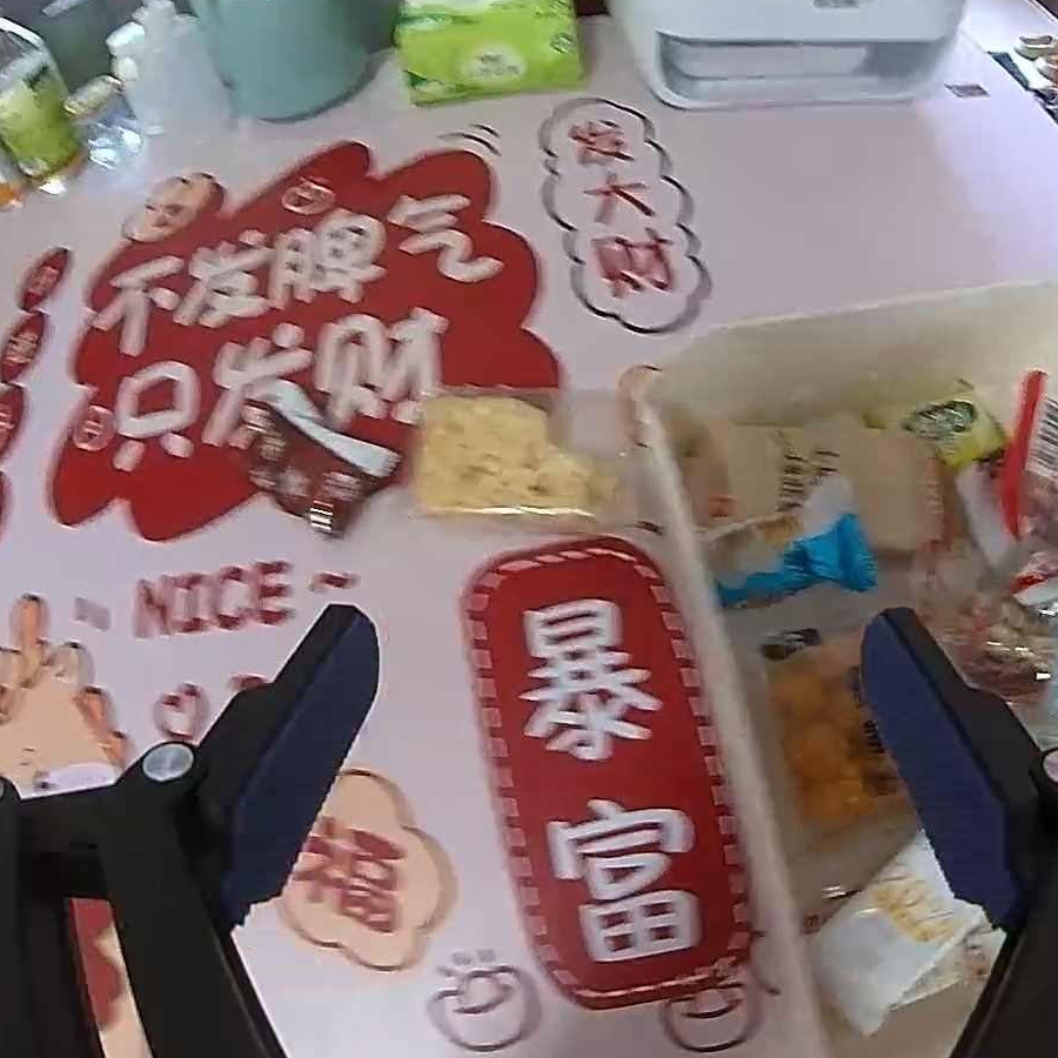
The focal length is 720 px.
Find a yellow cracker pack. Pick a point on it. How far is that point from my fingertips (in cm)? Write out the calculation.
Where the fingertips would meet: at (608, 615), depth ~ 13.1 cm
Yellow cracker pack: at (516, 459), depth ~ 31.6 cm
Ahead = object depth - fingertip depth = 31.6 - 13.1 = 18.5 cm
Right of the fingertips ~ -4.1 cm
Down from the fingertips ~ -2.1 cm
Distance = sqrt(ahead**2 + right**2 + down**2) = sqrt(18.5**2 + (-4.1)**2 + (-2.1)**2) = 19.1 cm
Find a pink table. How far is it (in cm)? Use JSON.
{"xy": [828, 181], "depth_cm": 45.1}
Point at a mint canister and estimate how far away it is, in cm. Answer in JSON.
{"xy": [287, 28], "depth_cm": 43.4}
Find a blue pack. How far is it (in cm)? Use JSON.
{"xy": [802, 557], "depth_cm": 28.0}
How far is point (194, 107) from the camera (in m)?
0.478
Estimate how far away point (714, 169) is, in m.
0.455
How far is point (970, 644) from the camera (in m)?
0.244
